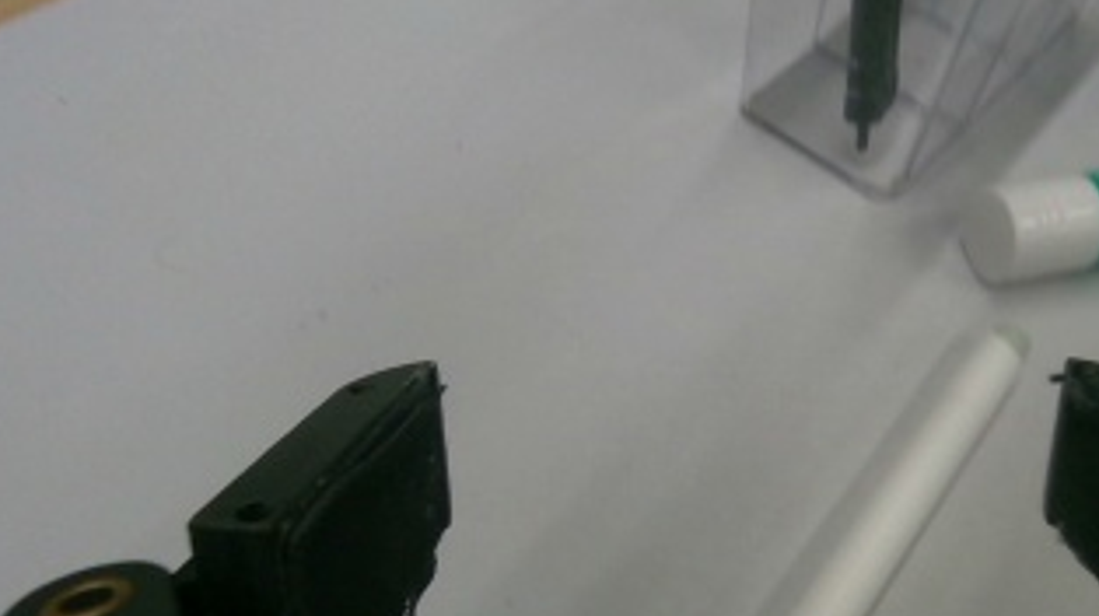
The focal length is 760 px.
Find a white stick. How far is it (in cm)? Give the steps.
Pixel: (918, 456)
Edges: (839, 543), (892, 577)
Size in pixels = sqrt((892 - 839)**2 + (577 - 543)**2) = 63 px
Real size ~ 1.4 cm
Distance = focal length * real size / size in pixels = 760 * 1.4 / 63 = 16.9 cm
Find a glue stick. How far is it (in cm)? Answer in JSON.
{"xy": [1090, 222], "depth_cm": 19.2}
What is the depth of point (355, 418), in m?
0.080
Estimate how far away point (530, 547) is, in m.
0.170
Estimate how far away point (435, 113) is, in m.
0.238
